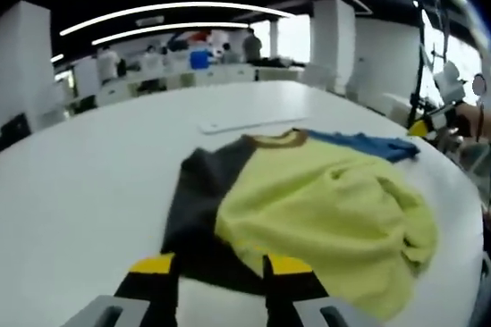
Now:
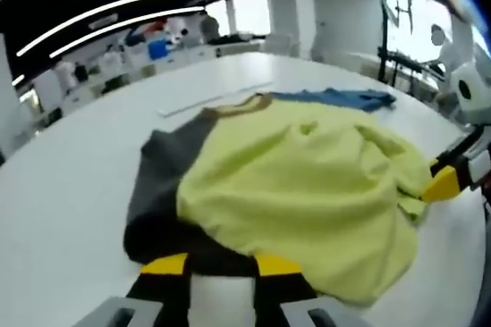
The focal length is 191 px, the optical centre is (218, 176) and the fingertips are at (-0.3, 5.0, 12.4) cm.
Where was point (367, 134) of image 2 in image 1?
[387, 187]
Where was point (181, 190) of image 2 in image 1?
[219, 212]
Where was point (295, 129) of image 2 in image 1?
[326, 172]
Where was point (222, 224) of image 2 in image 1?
[250, 249]
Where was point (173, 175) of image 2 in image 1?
[212, 196]
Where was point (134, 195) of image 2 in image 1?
[173, 207]
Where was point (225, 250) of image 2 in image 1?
[249, 271]
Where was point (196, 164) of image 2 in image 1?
[233, 190]
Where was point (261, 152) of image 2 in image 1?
[293, 189]
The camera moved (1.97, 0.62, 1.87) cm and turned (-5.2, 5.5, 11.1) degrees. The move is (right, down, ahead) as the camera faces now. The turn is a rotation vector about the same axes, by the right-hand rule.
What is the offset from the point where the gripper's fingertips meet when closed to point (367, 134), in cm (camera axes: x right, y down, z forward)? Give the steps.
Match in image 1: (387, 187)
Lens distortion: too large to triangulate
Depth: about 16.7 cm
Right of the camera: about 17.2 cm
Down from the camera: about -4.8 cm
Offset = (right, down, depth) - fingertips = (17.2, -4.8, 16.7) - (-0.3, 5.0, 12.4) = (17.5, -9.8, 4.3) cm
Would the fingertips close on that exact spot? no
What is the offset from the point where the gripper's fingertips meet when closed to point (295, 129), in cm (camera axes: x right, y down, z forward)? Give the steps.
Match in image 1: (326, 172)
Lens distortion: too large to triangulate
Depth: about 17.9 cm
Right of the camera: about 7.8 cm
Down from the camera: about -4.8 cm
Offset = (right, down, depth) - fingertips = (7.8, -4.8, 17.9) - (-0.3, 5.0, 12.4) = (8.1, -9.8, 5.5) cm
Would the fingertips close on that exact spot? no
